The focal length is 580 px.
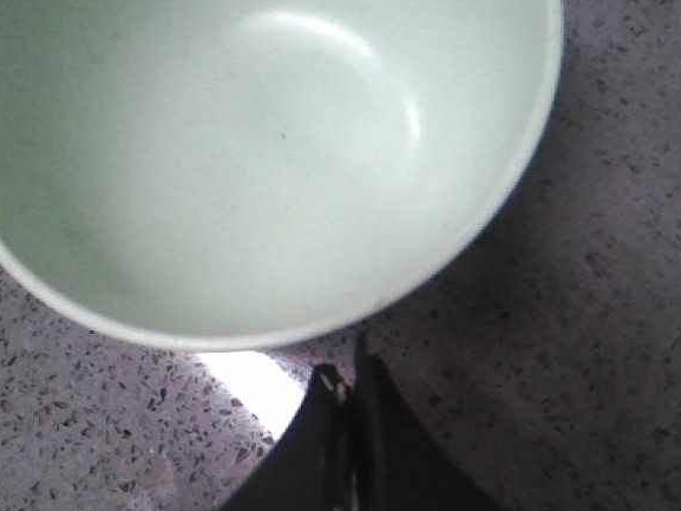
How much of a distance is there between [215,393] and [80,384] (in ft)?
0.128

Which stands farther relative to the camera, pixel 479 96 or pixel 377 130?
pixel 377 130

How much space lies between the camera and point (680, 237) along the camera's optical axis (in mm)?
148

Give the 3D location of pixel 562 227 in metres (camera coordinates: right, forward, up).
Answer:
(0.059, 0.153, 0.007)

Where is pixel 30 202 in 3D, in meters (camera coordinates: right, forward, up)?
(-0.067, 0.127, 0.012)

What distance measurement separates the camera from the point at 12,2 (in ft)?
0.442

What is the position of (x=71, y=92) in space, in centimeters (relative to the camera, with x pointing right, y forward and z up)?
(-6.8, 14.9, 4.1)

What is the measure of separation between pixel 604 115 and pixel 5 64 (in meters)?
0.150

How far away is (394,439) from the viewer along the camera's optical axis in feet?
0.275

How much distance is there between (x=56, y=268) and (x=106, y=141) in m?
0.050

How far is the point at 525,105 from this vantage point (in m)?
0.108

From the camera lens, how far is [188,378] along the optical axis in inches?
6.24

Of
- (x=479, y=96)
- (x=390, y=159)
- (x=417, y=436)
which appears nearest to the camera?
(x=417, y=436)

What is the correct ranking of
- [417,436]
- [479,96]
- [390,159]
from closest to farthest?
1. [417,436]
2. [479,96]
3. [390,159]

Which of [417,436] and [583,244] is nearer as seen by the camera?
[417,436]

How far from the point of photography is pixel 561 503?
0.456 feet

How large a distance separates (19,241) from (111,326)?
0.096ft

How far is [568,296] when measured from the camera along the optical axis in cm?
14.9

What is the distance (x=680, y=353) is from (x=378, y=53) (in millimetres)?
110

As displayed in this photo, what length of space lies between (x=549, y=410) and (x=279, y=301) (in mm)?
72

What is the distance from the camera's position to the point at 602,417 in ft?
0.464

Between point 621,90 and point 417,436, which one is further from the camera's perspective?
point 621,90

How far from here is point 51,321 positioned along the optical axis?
168 millimetres
